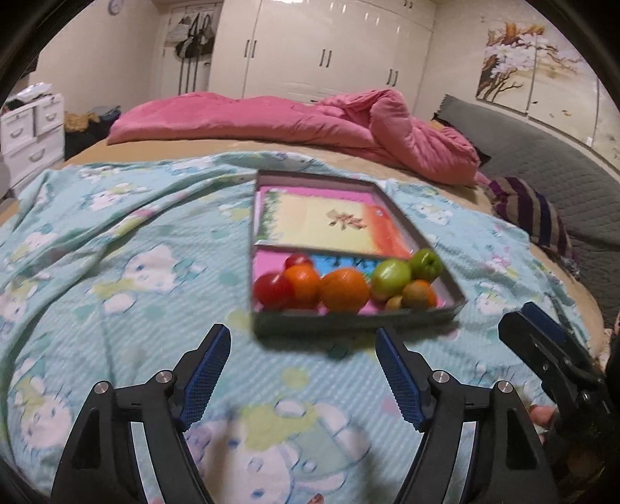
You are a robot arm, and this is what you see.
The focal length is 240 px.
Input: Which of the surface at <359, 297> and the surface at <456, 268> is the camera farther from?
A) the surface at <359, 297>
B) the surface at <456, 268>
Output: B)
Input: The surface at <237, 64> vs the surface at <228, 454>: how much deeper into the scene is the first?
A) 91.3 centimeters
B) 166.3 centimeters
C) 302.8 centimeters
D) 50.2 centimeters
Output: B)
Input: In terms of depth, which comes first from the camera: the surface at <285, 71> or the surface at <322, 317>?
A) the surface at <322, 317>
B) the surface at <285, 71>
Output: A)
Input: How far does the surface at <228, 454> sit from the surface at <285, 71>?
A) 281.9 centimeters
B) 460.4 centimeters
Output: A)
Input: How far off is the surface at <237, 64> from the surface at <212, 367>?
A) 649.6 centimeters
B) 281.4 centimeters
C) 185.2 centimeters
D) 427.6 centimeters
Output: B)
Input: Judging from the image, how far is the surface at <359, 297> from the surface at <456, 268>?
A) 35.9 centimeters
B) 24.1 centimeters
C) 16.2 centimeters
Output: B)
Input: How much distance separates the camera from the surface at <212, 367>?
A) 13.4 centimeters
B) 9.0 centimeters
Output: B)
